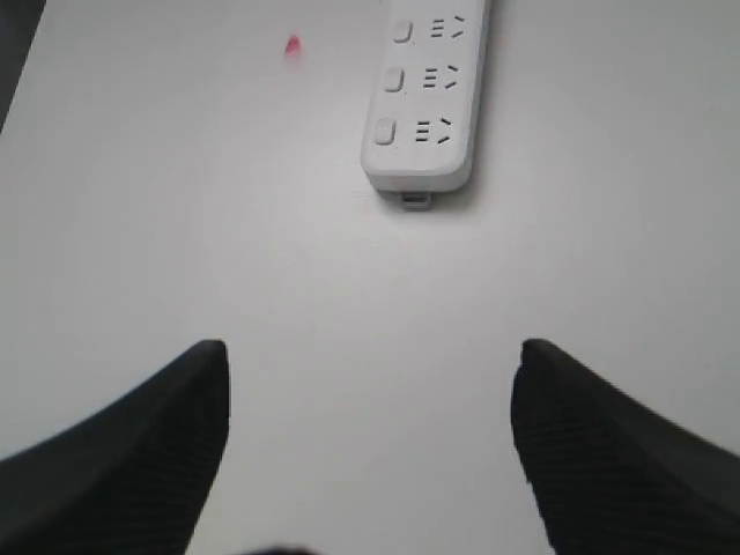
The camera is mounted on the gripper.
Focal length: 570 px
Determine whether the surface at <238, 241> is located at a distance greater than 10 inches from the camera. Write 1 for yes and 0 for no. 1
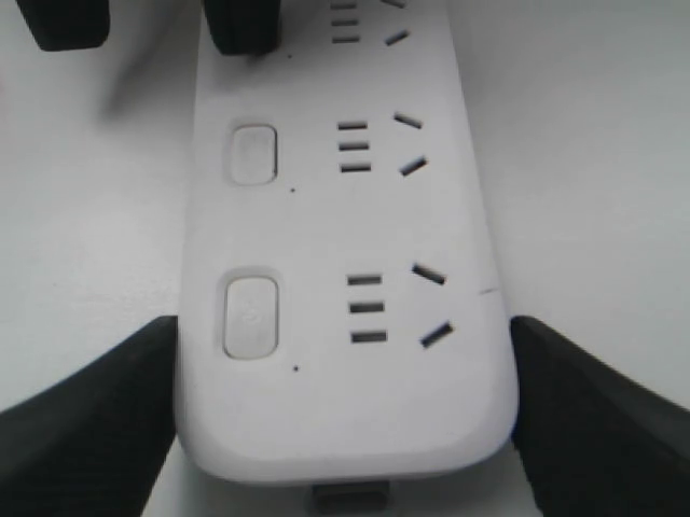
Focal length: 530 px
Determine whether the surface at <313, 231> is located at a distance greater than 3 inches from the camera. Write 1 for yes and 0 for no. 1
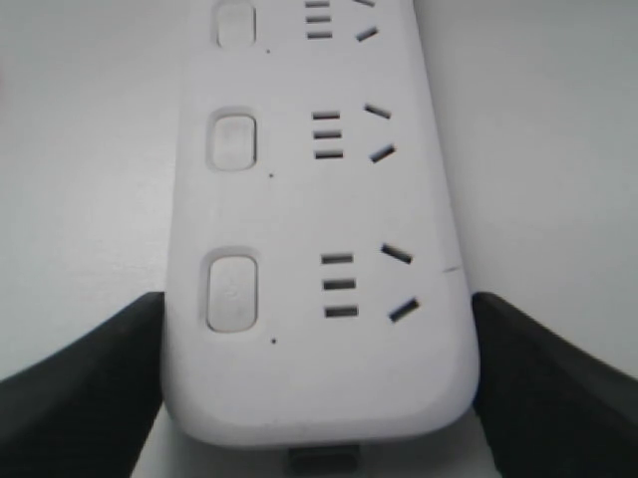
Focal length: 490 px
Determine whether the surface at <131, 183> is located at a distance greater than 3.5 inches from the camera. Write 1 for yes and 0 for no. 1
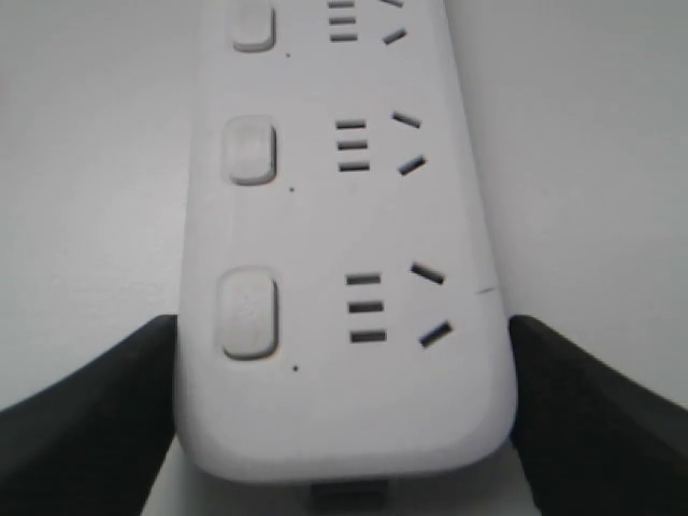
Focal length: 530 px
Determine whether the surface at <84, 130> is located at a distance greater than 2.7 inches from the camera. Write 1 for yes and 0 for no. 1
